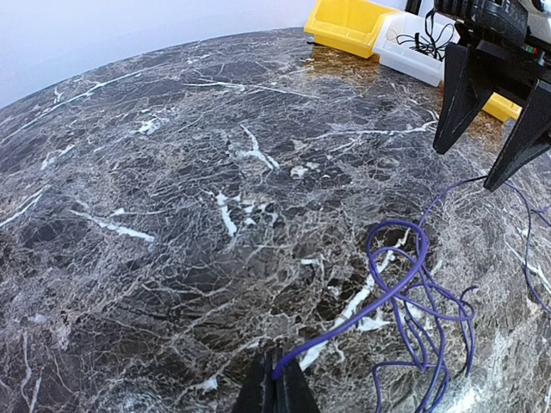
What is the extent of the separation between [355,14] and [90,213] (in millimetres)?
586

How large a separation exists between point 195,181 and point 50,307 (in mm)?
143

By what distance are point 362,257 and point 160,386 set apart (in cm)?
14.5

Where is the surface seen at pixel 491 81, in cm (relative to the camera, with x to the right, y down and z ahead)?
(16.9, -9.6, 16.6)

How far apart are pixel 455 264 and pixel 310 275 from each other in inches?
4.36

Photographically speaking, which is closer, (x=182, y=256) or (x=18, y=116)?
(x=182, y=256)

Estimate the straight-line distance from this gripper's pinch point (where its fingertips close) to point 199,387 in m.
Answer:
0.067

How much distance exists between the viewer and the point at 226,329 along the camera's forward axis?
15.3cm

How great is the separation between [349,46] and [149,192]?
1.263 feet

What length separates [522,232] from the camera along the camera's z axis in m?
0.203

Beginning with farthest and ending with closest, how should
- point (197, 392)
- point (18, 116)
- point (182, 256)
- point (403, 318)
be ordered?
point (18, 116)
point (182, 256)
point (403, 318)
point (197, 392)

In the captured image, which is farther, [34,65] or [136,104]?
[34,65]

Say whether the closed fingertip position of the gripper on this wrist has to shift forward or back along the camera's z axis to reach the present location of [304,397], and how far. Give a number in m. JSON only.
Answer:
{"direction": "back", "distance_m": 0.027}

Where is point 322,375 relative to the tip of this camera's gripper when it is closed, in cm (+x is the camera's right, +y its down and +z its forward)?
(2.6, 3.5, 4.5)

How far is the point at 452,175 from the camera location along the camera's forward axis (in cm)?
24.6

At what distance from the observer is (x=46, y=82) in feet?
1.242

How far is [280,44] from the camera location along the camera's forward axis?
44.5 cm

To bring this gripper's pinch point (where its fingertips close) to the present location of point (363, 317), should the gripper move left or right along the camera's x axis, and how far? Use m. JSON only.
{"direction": "right", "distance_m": 0.053}

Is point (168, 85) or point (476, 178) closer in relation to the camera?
point (476, 178)

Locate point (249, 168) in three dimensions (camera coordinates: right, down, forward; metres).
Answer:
(-0.016, -0.032, 0.237)

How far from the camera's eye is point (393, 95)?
1.119 feet

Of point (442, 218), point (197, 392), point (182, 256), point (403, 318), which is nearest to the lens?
point (197, 392)

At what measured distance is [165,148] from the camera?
0.251 m

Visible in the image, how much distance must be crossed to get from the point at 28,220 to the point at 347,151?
0.944 ft

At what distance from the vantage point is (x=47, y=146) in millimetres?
256

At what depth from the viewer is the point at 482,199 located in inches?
8.95

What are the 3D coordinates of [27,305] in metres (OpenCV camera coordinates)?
(-0.165, 0.067, 0.147)
